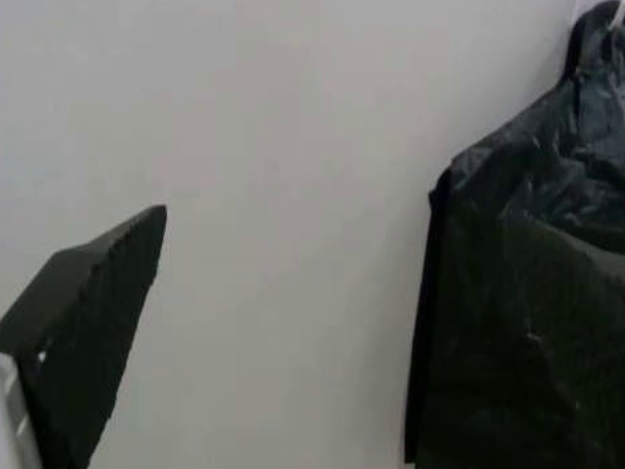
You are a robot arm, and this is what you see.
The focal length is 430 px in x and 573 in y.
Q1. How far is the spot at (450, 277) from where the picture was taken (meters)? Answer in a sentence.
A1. From the lens, the spot at (450, 277) is about 0.445 metres away.

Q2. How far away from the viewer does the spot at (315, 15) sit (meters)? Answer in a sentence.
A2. Seen from the camera, the spot at (315, 15) lies at a depth of 0.447 metres.

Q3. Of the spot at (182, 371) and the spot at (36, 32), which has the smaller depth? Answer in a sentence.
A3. Of the spot at (36, 32) and the spot at (182, 371), the one nearer the lens is the spot at (36, 32).

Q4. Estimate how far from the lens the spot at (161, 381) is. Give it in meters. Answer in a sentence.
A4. The distance between the lens and the spot at (161, 381) is 0.513 metres.

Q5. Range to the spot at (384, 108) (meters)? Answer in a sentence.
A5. From the viewpoint of this photo, the spot at (384, 108) is 0.471 metres away.

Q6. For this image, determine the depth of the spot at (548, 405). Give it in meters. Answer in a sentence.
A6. From the look of it, the spot at (548, 405) is 0.464 metres from the camera.

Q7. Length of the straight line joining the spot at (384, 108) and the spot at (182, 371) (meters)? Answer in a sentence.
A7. A string stretched from the spot at (384, 108) to the spot at (182, 371) would measure 0.327 metres.

